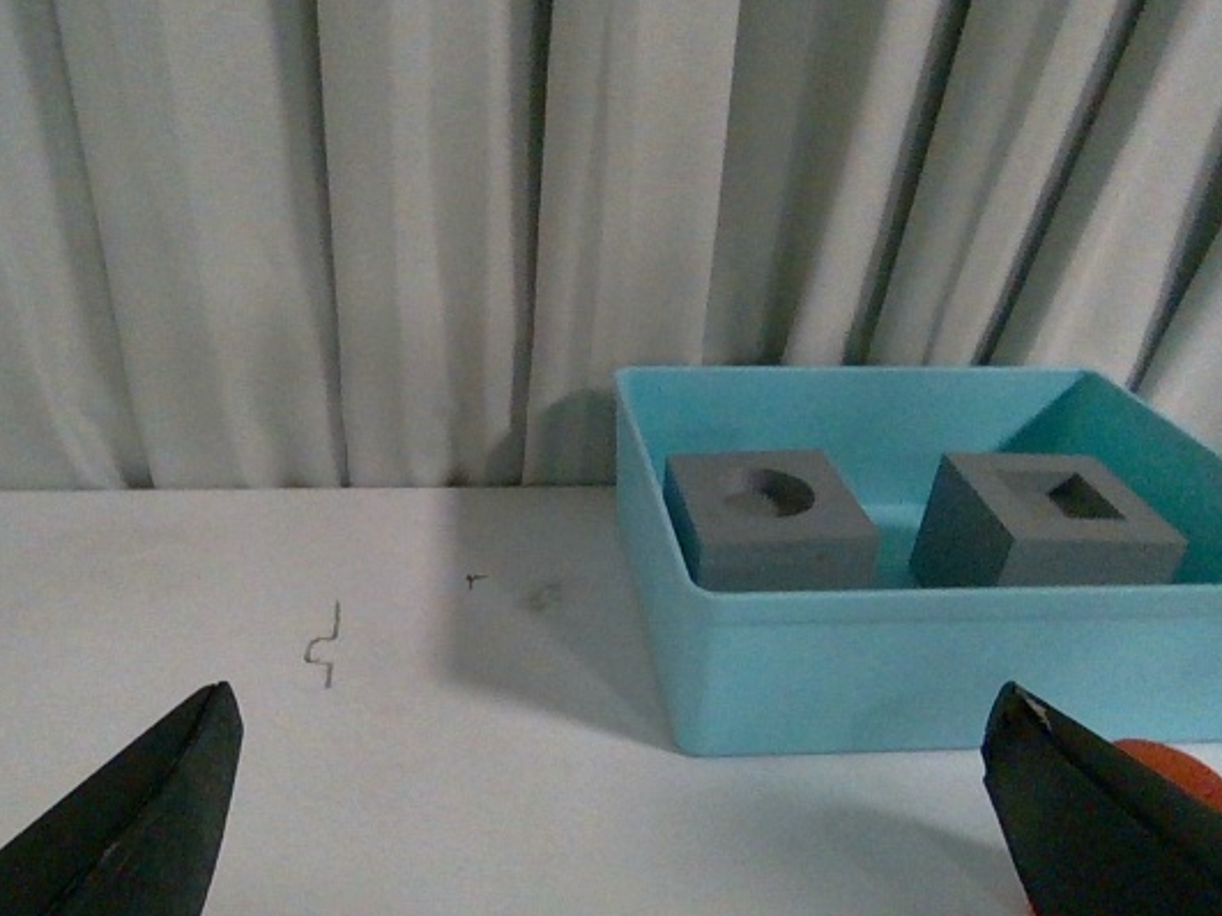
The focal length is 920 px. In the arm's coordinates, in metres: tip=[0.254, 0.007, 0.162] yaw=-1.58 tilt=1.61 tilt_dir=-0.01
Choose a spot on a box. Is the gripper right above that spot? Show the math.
Box: pixel (880, 661)
Where the gripper would land: below the image
Error right in the image ≈ 0.161 m
Error up in the image ≈ 0.243 m
Image right, in the arm's axes = (cos(yaw), sin(yaw)) = (cos(-1.58), sin(-1.58)) = (-0.009, -1.000)
Image up, in the arm's axes = (-sin(yaw), cos(yaw)) = (1.000, -0.009)
Move = error right × image right + error up × image up = 0.161 × (-0.009, -1.000) + 0.243 × (1.000, -0.009) = (0.242, -0.163) m
Goal = tip + move = (0.254, 0.007) + (0.242, -0.163) = (0.496, -0.156) m
Distance to move = √(0.242² + (-0.163)²) = 0.292 m
Lined up (within 0.02 m)? 0.292 ≥ 0.02, so no
